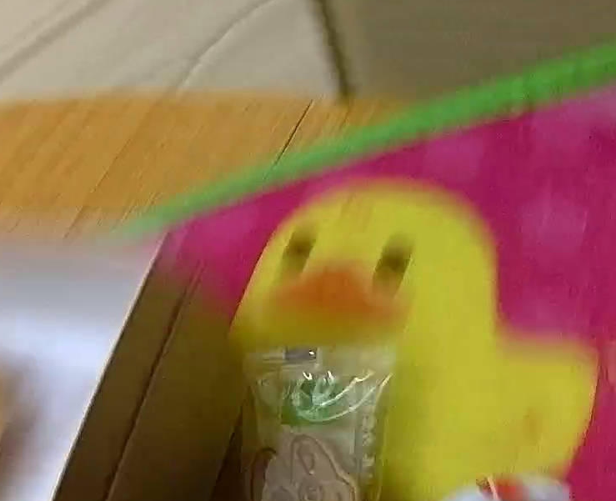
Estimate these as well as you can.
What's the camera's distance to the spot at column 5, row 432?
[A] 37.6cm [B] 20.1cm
B
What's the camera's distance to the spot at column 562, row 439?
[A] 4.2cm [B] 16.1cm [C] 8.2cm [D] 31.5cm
B
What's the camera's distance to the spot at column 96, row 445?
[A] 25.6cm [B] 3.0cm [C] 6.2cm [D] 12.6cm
D
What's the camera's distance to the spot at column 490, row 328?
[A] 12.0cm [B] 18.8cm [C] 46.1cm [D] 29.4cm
B
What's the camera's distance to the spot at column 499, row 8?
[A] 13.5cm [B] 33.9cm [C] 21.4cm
C
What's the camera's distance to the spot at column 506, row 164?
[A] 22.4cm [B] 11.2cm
A
